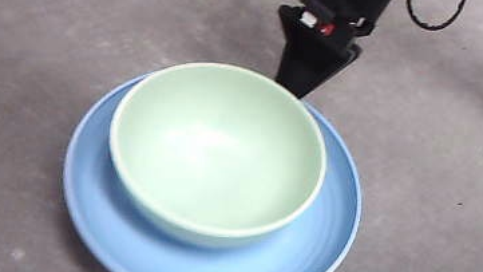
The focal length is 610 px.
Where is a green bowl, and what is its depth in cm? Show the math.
Pixel: (218, 154)
Edge pixels: (161, 70), (273, 231)
Span in the image = sqrt((273 - 161)^2 + (231 - 70)^2) = 196 px
Physical span ≈ 14.6 cm
Depth = focal length * physical span / span in the image = 610 * 14.6 / 196 = 45.4 cm
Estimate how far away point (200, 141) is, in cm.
47.0
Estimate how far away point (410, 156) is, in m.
0.582
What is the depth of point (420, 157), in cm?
58.4
